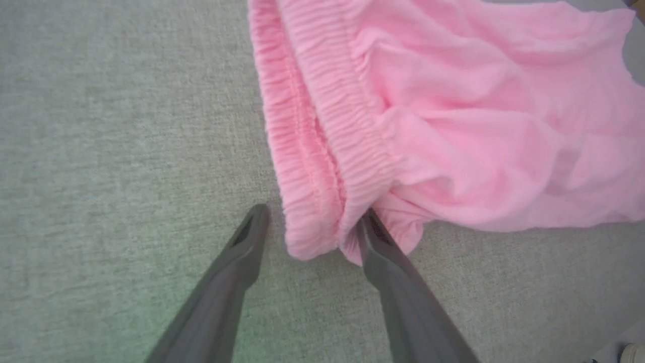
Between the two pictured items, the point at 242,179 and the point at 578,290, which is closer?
the point at 242,179

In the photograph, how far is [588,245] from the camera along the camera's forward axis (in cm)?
14.3

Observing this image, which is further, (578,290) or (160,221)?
(578,290)

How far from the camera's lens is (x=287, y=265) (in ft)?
0.334

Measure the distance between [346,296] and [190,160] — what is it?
0.085 meters

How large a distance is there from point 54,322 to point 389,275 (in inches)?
4.42

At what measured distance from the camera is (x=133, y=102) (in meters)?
0.101

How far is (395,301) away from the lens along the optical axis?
0.067m

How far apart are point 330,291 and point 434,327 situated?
0.053 m

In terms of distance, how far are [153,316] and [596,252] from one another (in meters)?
0.234

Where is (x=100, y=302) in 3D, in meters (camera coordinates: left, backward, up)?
(0.077, -0.084, -0.044)

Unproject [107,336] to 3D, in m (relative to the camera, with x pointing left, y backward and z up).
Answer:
(0.073, -0.082, -0.055)

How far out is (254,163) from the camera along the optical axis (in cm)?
10.6

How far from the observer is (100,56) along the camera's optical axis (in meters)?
0.104

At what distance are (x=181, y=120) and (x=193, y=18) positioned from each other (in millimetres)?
56

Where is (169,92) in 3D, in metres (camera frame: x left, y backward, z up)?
(0.064, -0.105, 0.035)

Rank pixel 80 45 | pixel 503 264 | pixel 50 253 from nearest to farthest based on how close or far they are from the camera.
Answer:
pixel 50 253 → pixel 80 45 → pixel 503 264

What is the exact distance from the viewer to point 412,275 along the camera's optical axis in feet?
0.233

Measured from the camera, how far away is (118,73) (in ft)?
0.337

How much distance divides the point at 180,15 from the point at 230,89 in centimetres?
4.9

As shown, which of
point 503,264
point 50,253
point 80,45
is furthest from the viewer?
point 503,264

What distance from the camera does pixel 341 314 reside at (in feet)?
0.339
